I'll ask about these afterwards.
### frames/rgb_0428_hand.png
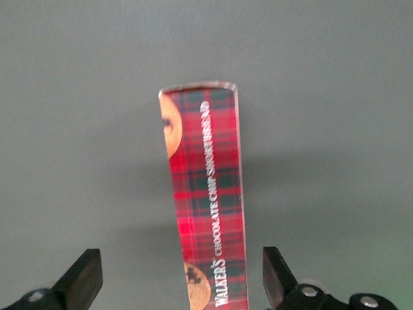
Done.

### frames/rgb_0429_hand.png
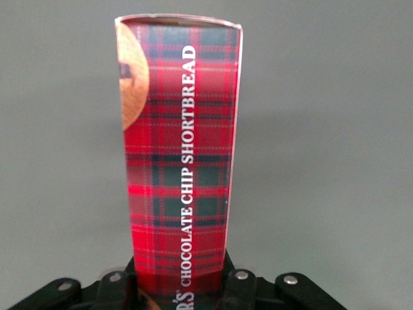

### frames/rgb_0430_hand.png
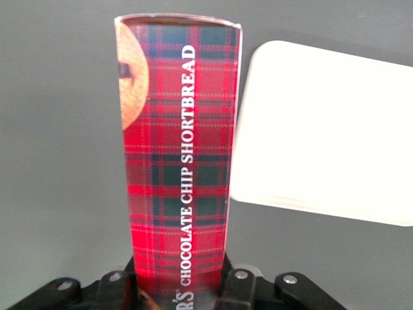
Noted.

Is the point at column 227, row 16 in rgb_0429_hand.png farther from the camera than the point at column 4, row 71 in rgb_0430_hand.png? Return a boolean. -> false
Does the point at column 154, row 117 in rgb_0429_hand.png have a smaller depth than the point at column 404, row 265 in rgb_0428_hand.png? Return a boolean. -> true
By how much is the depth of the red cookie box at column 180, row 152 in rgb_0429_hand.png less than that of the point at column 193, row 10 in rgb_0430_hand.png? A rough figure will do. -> 29 centimetres
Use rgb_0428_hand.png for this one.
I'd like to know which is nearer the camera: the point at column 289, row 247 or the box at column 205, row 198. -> the box at column 205, row 198
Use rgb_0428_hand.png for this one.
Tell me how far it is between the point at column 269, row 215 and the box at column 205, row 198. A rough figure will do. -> 13 centimetres
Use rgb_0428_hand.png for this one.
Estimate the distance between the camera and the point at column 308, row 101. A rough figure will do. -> 25 centimetres
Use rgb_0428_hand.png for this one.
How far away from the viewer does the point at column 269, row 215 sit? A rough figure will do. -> 28 centimetres
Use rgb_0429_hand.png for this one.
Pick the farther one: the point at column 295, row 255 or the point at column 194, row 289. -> the point at column 295, row 255
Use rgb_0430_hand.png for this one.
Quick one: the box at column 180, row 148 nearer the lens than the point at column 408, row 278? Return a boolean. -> true
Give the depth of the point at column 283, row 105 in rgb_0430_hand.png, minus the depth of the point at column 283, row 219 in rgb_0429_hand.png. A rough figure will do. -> 11 centimetres
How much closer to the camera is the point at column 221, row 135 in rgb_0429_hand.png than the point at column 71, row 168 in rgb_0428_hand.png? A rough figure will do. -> 16 centimetres
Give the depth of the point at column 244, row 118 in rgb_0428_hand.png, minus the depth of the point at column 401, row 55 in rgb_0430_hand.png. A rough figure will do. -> -18 centimetres
